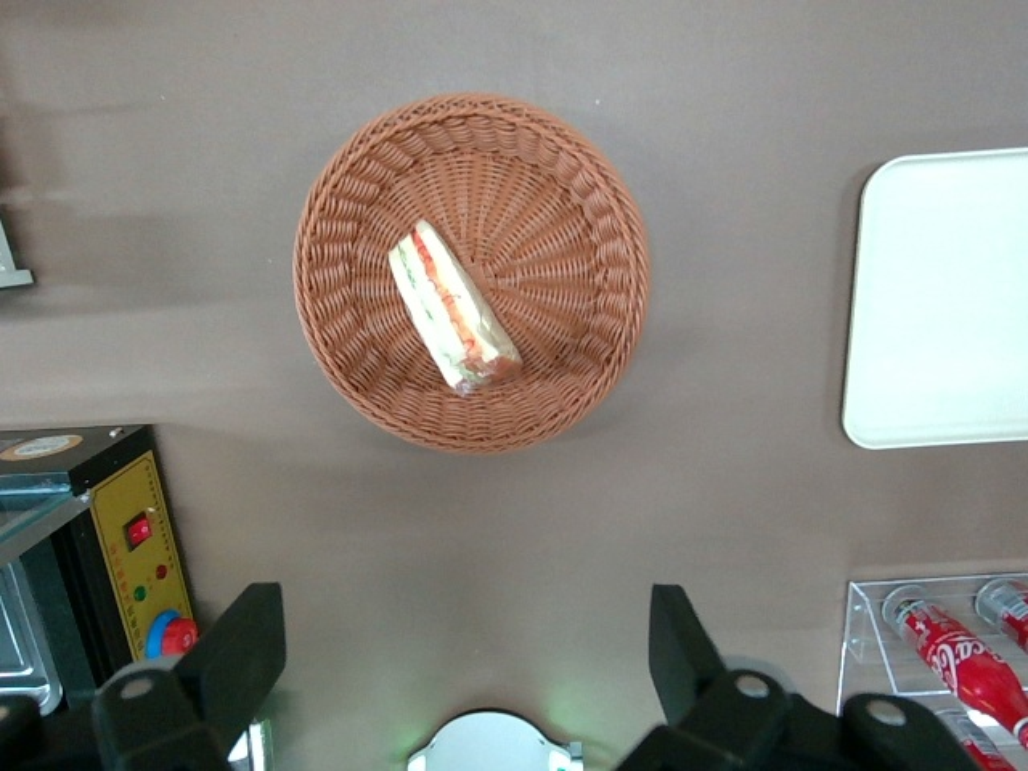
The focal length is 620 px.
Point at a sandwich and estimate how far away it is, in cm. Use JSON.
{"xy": [452, 307], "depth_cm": 48.1}
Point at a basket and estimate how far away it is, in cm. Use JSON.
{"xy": [562, 179], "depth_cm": 51.9}
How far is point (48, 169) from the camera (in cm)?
54.0
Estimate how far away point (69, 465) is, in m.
0.492
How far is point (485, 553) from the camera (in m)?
0.643
